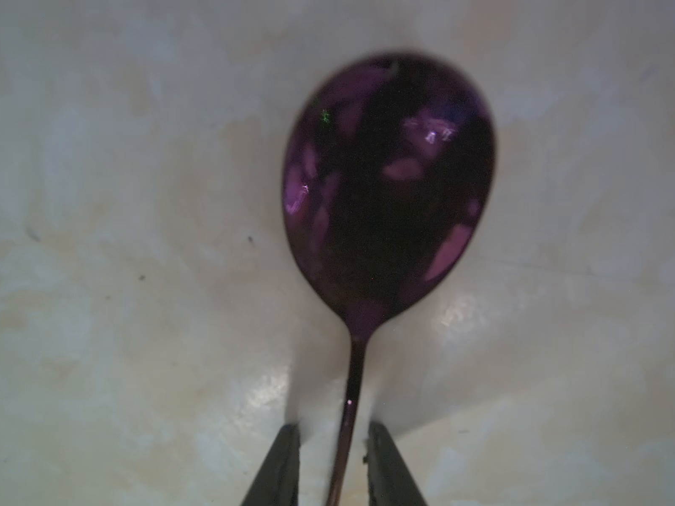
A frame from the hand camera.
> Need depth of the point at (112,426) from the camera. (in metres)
The depth is 0.099 m.
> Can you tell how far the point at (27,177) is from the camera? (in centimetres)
That's 7.1 cm.
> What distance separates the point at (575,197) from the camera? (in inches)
2.6 in.
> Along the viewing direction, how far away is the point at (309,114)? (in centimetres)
Around 6.4 cm.
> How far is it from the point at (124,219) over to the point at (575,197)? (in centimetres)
Best guess: 11.1 cm.
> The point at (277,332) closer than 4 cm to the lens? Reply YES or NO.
NO
